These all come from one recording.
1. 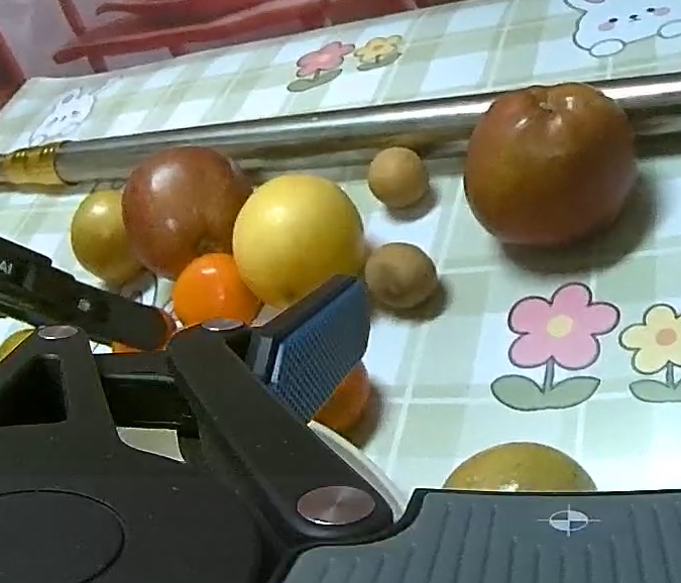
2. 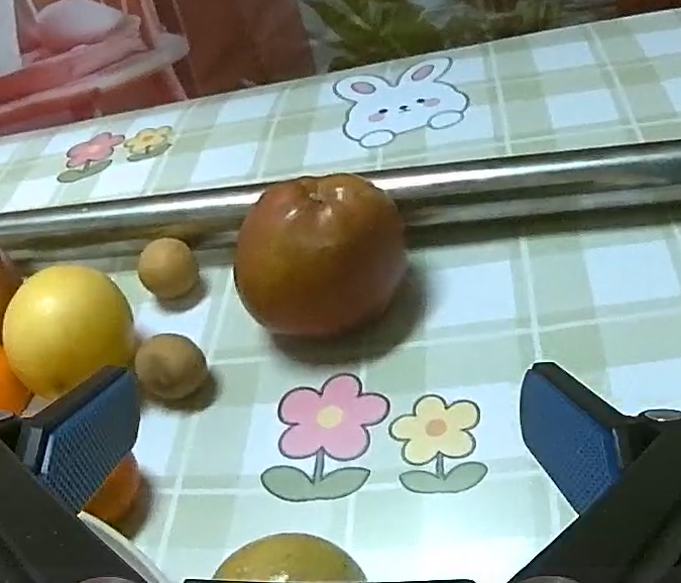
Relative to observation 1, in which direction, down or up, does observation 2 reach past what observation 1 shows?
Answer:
up
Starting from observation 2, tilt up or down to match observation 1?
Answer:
down
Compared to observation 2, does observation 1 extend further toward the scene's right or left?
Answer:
left
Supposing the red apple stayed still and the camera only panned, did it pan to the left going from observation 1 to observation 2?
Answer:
no
